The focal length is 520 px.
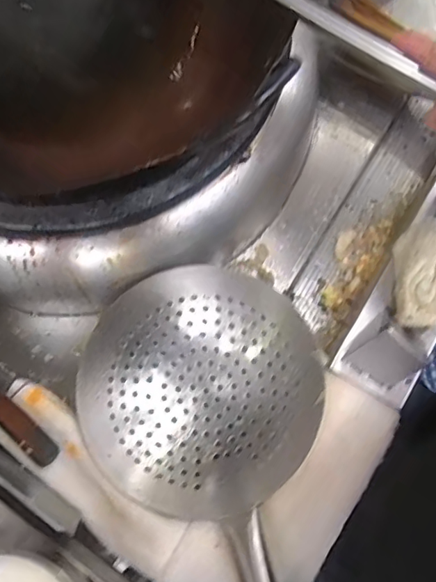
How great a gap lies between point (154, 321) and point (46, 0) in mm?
364

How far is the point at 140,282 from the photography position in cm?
53.7

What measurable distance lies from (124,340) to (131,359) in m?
0.02

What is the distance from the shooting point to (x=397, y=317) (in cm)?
50.4

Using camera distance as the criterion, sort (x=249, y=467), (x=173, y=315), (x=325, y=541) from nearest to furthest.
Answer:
1. (x=325, y=541)
2. (x=249, y=467)
3. (x=173, y=315)

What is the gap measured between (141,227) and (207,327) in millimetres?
125

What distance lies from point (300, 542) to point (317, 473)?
6.3 centimetres

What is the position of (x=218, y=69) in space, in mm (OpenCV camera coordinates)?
(2, -272, 674)

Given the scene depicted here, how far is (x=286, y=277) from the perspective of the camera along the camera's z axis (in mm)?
599

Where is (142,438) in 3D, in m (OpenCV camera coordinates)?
(-0.075, 0.152, 0.517)

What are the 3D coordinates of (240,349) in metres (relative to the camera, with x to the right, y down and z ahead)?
(0.024, 0.065, 0.546)

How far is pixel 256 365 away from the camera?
21.16 inches

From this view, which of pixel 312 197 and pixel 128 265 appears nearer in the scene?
pixel 128 265

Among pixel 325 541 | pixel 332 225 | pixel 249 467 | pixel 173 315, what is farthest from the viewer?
pixel 332 225

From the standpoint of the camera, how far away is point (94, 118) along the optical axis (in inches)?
21.25

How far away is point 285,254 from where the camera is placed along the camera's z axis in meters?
0.61

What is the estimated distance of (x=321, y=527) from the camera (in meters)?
0.46

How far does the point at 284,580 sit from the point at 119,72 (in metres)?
0.51

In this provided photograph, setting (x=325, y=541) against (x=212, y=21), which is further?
(x=212, y=21)

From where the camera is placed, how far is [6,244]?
50.5 centimetres

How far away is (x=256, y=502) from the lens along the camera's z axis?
462mm

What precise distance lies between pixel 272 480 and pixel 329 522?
6.4cm

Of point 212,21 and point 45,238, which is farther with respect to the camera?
point 212,21
